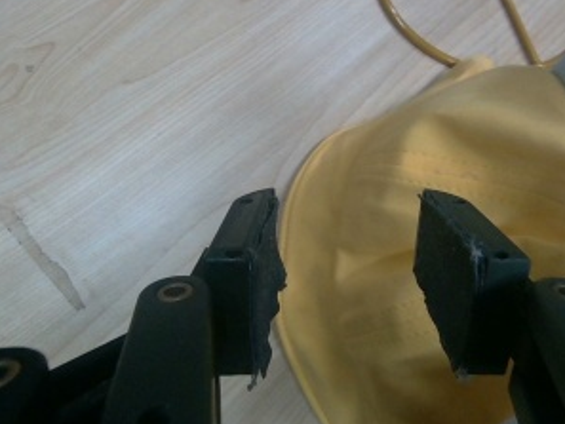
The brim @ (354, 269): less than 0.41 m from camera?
Yes
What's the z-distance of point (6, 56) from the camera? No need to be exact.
Maybe 0.26 m.
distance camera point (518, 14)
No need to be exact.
It's about 0.26 m away.
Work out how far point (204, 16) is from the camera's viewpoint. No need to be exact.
Roughly 0.27 m.
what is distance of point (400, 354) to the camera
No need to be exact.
Somewhere near 0.16 m.
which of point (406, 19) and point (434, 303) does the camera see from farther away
Point (406, 19) lies farther out.
